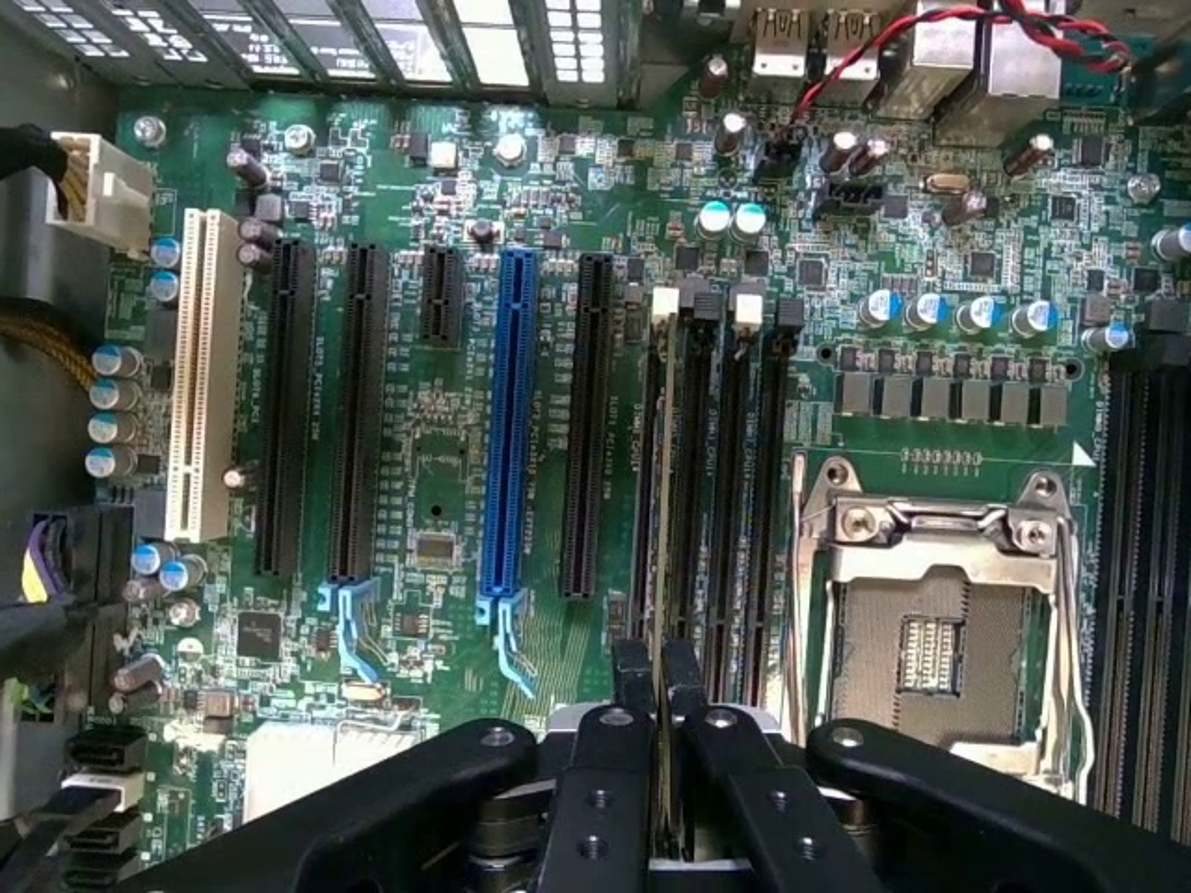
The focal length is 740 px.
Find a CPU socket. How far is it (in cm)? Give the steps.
Position in the image: (929, 631)
Endpoints: (795, 618), (1075, 636)
Apparent size = sqrt((1075 - 795)^2 + (636 - 618)^2) = 281 px
Actual size ≈ 7.4 cm
Depth = focal length * actual size / apparent size = 740 * 7.4 / 281 = 19.5 cm
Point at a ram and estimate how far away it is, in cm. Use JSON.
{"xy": [655, 486], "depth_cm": 19.5}
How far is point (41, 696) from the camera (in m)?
0.17
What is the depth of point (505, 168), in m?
0.20
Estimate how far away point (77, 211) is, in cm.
17.4
